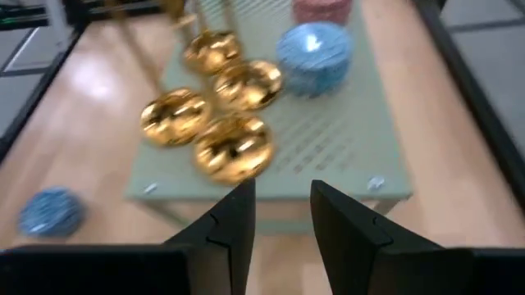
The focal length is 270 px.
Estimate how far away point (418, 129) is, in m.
0.359
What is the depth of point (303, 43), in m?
0.221
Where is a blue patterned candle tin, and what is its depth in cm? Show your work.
Position in the image: (316, 44)
Opposite edges: (280, 68), (353, 46)
Span in the image = √((353 - 280)² + (68 - 46)²) = 76 px
Real span ≈ 5.9 cm
Distance from the camera = focal length × real span / span in the image = 270 × 5.9 / 76 = 21.0 cm
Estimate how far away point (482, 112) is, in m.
0.347
